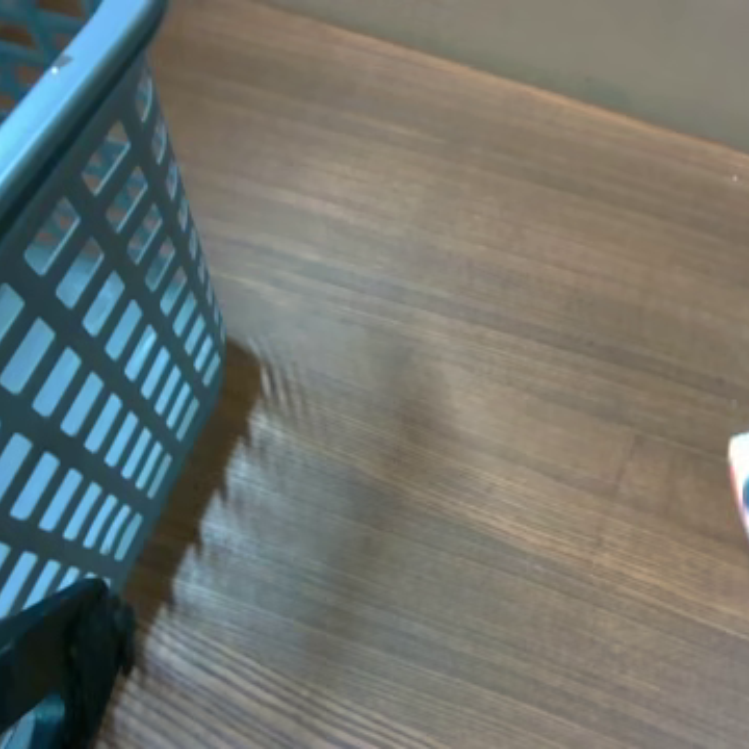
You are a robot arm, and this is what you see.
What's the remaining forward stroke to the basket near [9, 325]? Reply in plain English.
The basket is 5.2 inches ahead.
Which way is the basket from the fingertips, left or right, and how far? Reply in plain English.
5.8 inches left.
